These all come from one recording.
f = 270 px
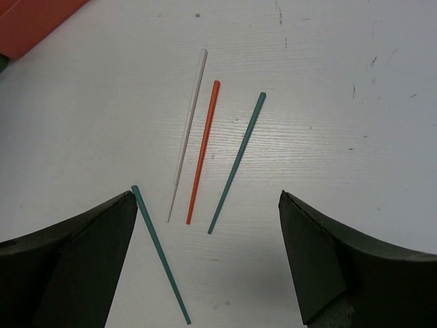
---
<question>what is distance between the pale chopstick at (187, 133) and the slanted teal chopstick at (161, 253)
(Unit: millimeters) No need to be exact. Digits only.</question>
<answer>160</answer>
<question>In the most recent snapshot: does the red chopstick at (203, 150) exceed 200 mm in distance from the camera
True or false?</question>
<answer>true</answer>
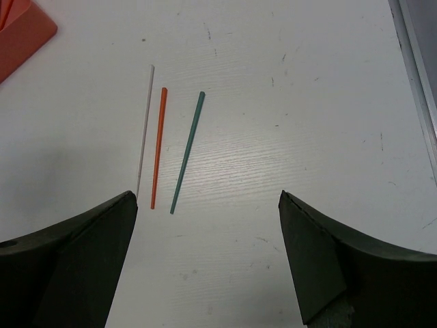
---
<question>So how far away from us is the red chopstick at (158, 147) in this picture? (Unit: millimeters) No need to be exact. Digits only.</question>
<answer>405</answer>
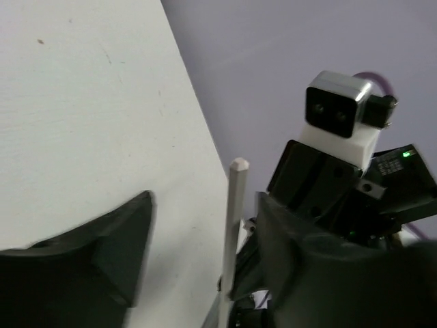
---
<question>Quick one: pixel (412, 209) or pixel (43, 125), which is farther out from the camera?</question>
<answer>pixel (43, 125)</answer>
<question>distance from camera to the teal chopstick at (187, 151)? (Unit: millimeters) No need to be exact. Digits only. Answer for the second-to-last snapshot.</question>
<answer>396</answer>
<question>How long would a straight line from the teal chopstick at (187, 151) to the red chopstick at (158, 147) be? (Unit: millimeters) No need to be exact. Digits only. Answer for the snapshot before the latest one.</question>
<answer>46</answer>
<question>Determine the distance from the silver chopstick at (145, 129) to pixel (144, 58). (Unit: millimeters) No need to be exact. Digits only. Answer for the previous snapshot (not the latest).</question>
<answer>125</answer>
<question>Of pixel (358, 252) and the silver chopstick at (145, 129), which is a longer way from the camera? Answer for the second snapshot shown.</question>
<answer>silver chopstick at (145, 129)</answer>
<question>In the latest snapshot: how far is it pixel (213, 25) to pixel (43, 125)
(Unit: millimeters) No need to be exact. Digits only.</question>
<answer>529</answer>
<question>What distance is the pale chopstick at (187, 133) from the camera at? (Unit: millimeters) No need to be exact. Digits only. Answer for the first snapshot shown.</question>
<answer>351</answer>
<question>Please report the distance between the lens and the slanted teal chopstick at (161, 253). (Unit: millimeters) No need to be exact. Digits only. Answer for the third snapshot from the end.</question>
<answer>344</answer>
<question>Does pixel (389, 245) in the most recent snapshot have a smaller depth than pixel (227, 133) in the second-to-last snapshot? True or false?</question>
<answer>true</answer>
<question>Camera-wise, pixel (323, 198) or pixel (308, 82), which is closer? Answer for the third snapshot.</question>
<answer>pixel (323, 198)</answer>
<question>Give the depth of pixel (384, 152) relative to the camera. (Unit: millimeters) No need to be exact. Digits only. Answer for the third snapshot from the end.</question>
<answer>303</answer>
